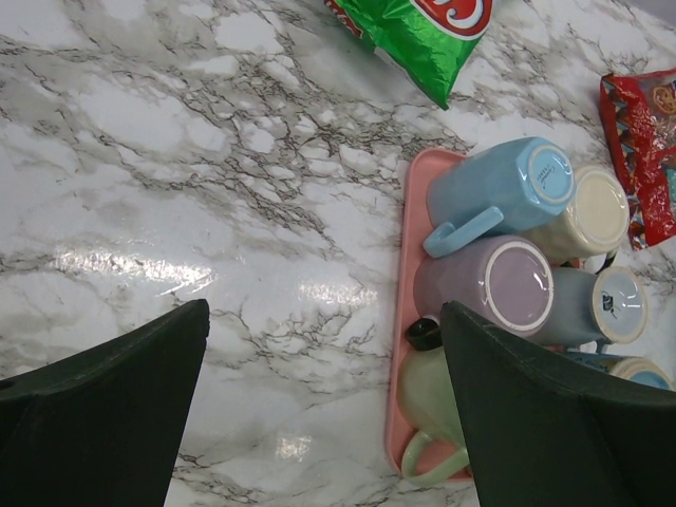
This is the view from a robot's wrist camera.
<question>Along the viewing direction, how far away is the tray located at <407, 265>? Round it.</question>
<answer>38 cm.</answer>
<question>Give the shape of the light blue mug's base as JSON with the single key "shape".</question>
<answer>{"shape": "round"}</answer>
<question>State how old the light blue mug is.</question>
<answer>Can't tell from a photo.</answer>
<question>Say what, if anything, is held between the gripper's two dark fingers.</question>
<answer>The gripper isn't holding anything between its fingers.</answer>
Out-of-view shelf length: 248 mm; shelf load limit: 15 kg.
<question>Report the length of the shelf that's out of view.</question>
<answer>248 mm</answer>
